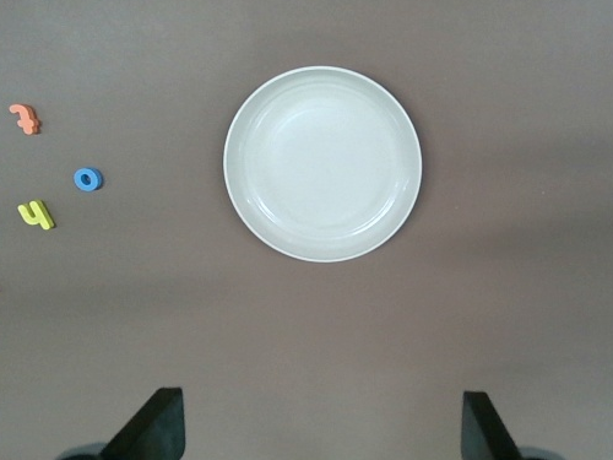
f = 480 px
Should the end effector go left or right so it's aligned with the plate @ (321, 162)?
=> left
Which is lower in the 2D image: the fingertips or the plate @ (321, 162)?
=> the fingertips
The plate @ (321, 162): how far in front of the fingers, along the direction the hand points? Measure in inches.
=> around 13.4 inches
